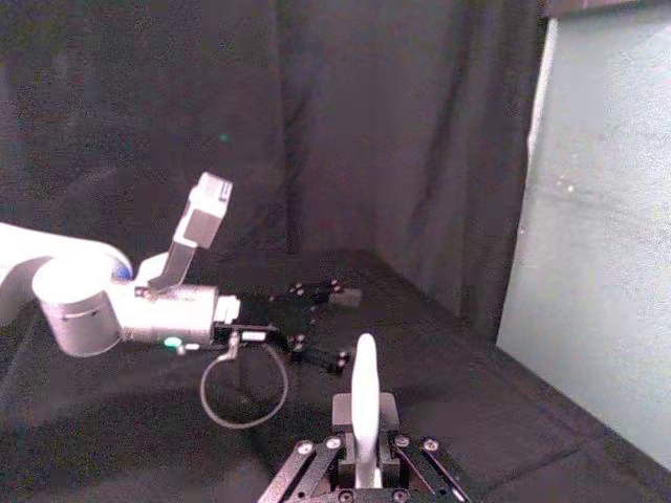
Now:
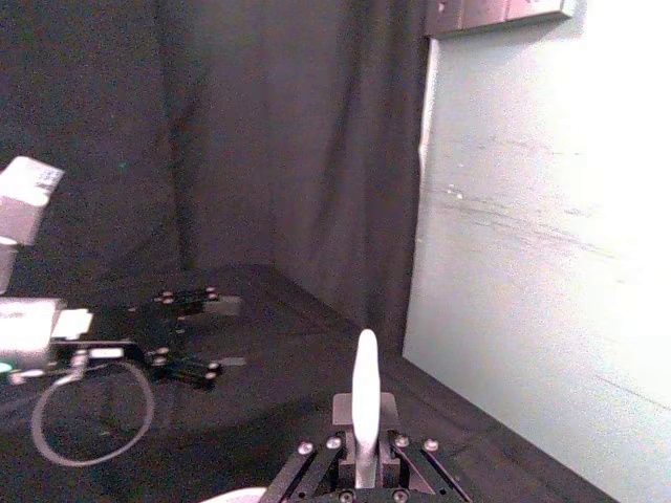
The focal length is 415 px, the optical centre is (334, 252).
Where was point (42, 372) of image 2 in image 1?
[199, 346]
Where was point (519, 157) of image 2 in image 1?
[645, 149]
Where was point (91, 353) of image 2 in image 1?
[242, 336]
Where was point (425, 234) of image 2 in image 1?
[528, 225]
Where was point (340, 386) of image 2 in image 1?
[445, 376]
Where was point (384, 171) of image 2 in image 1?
[488, 161]
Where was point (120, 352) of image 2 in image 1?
[264, 336]
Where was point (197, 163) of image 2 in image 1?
[306, 155]
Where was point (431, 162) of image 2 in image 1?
[540, 153]
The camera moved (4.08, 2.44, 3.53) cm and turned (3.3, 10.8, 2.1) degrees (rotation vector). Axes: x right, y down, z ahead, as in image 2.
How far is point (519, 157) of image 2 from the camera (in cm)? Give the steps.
In image 1: (645, 149)
Lens distortion: small
With the camera's turn undone = (645, 149) rotated by (-3.3, -10.8, -2.1) degrees = (531, 175)
Parallax in y = 175 - 157 = 18 px
Pixels from centre = 175 - 252 = -77 px
Depth = (focal length * move down - pixels from centre * move ahead) / parallax = (415 * 2.44 - (-77) * 3.53) / 18 = (1012.6 - (-271.81)) / 18 = 1284.41 / 18 = 71.4 cm
